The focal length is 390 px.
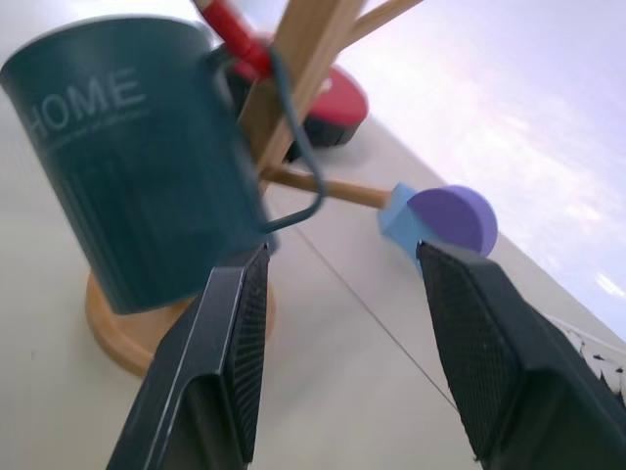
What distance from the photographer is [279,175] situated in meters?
0.193

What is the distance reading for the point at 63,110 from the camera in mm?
130

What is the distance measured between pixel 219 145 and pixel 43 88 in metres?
0.061

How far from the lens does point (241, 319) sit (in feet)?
0.225

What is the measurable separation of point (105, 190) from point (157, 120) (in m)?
0.031

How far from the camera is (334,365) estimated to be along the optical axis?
0.965 ft

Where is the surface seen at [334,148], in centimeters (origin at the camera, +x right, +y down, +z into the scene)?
(3.7, -12.3, 55.0)

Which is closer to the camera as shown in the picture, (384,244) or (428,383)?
(428,383)

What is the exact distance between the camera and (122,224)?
142mm

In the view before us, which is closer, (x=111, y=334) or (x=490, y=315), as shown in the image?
(x=490, y=315)

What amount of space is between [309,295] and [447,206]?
17.9 centimetres

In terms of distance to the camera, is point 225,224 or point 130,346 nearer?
point 225,224

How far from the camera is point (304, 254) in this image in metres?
0.378

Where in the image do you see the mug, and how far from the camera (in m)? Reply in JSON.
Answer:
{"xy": [136, 167], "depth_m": 0.136}

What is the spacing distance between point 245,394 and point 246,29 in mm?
134

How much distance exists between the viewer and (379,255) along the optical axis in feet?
1.434

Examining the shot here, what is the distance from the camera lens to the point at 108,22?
128mm

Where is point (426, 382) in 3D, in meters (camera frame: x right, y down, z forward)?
(0.101, 0.126, 0.327)
